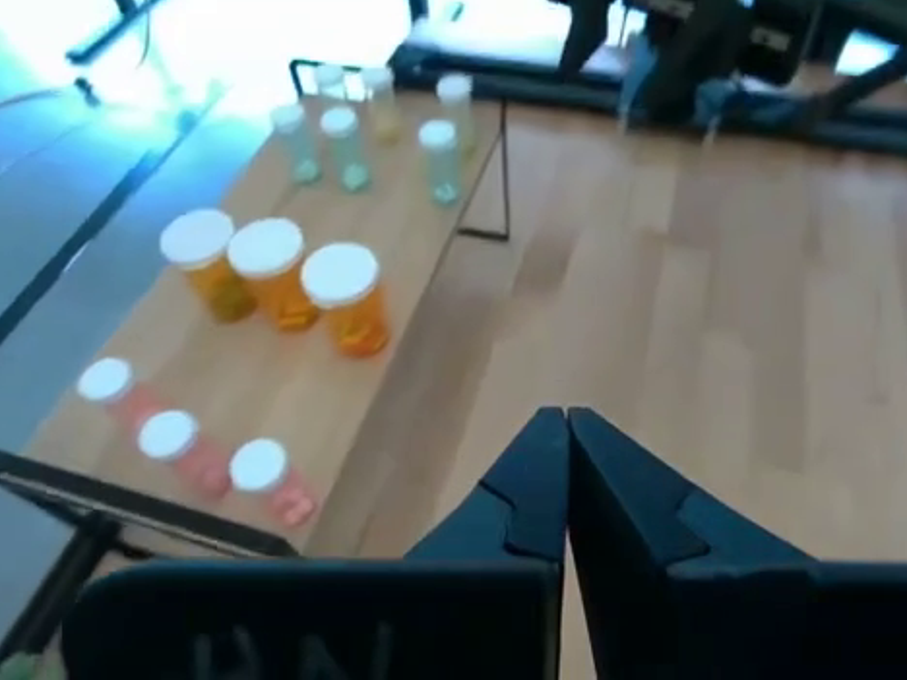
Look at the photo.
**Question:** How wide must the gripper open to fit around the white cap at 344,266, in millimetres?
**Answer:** 45 mm.

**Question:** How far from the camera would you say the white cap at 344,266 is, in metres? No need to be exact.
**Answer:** 0.37 m.

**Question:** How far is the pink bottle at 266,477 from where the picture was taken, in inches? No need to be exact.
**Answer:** 12 in.

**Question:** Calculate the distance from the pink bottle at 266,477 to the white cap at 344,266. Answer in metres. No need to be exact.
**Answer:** 0.13 m.

